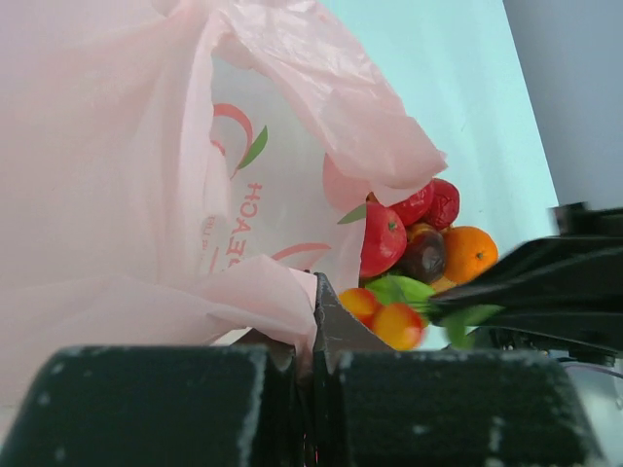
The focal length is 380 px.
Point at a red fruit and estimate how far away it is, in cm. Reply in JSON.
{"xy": [384, 247], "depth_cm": 35.9}
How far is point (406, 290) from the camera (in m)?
0.40
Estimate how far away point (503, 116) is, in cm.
68.5
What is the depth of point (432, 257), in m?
0.42
